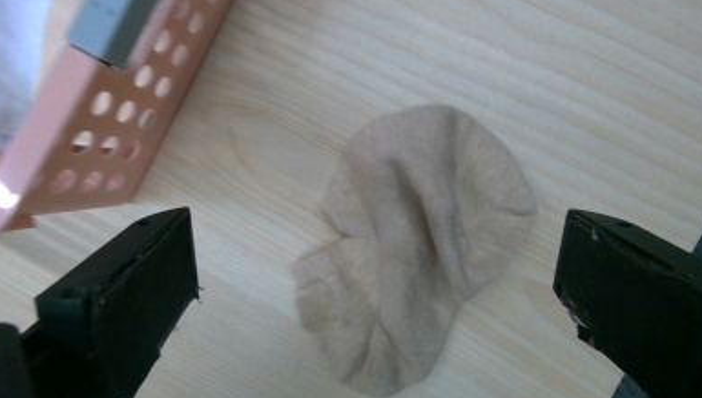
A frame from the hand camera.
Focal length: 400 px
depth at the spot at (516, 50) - 18.2 cm.
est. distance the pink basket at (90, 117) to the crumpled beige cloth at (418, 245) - 13.8 cm.
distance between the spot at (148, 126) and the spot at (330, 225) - 9.0 cm.
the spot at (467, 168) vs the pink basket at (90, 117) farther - The spot at (467, 168).
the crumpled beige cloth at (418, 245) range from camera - 18.2 cm.
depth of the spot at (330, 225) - 18.4 cm.
